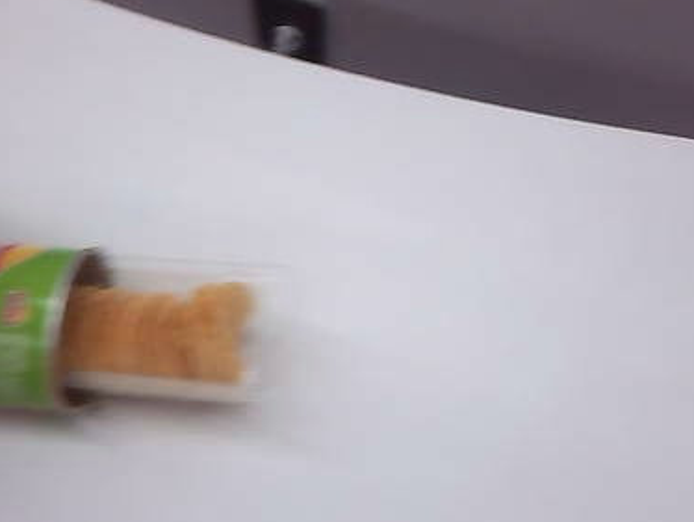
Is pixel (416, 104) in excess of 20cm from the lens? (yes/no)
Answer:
Yes
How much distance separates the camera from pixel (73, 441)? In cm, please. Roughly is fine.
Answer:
38cm
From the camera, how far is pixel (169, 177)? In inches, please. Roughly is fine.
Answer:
18in
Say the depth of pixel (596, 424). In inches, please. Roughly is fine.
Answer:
15in
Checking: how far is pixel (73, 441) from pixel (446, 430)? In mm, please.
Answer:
165mm
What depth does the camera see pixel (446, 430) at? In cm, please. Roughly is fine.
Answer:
38cm
